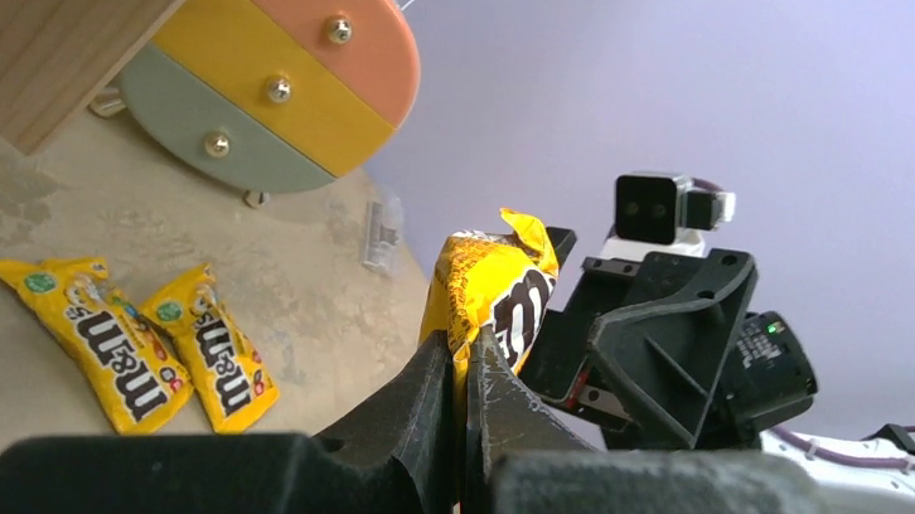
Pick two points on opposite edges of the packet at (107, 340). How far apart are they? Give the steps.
True size ≈ 12.5 cm
Endpoints: (45, 260), (168, 420)
Size in the image = sqrt((168 - 45)^2 + (420 - 260)^2) = 202 px
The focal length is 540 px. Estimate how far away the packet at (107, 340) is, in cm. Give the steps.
Distance from the camera = focal length * true size / size in the image = 540 * 12.5 / 202 = 33.4 cm
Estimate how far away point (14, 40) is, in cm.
34.6
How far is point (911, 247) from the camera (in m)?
0.64
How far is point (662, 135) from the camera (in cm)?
72.9
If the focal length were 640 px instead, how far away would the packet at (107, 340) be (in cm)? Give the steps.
Distance from the camera = focal length * true size / size in the image = 640 * 12.5 / 202 = 39.6 cm
